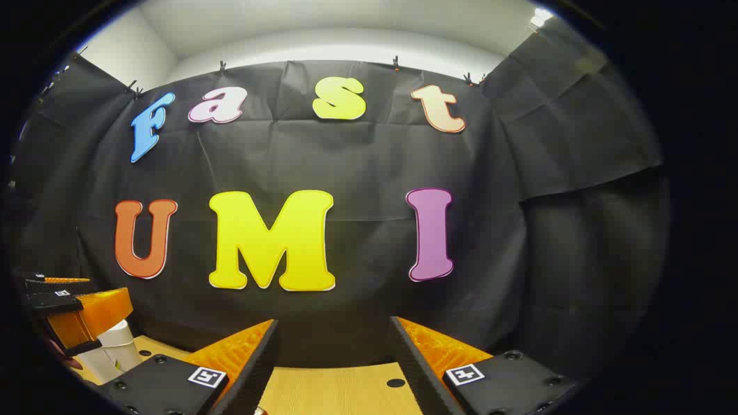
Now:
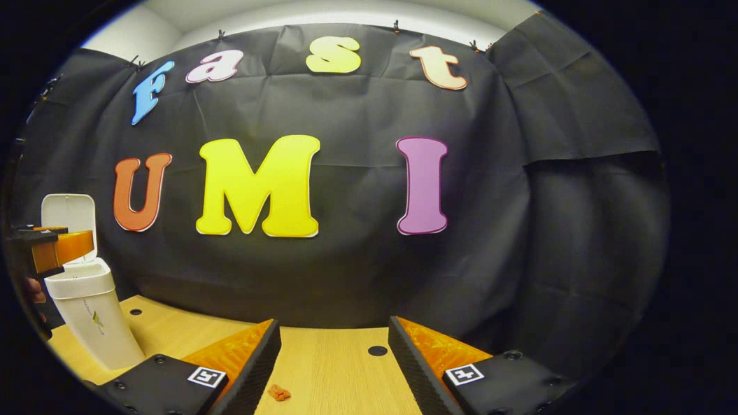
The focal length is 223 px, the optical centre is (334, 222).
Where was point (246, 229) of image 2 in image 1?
[263, 284]
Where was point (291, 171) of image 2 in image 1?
[306, 229]
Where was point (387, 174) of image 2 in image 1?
[398, 226]
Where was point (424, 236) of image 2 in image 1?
[432, 280]
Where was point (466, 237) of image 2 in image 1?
[469, 275]
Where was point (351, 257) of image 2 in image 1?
[367, 305]
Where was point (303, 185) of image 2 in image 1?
[318, 242]
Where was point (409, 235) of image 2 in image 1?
[420, 281]
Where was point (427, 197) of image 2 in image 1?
[435, 245]
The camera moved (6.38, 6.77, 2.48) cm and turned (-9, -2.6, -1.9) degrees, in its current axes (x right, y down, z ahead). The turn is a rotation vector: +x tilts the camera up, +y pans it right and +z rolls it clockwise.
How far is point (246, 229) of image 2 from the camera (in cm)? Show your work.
Same point in image 1: (263, 284)
Lens distortion: too large to triangulate
Estimated depth ≈ 55.2 cm
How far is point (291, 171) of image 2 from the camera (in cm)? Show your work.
Same point in image 1: (306, 229)
Lens distortion: too large to triangulate
Estimated depth ≈ 55.4 cm
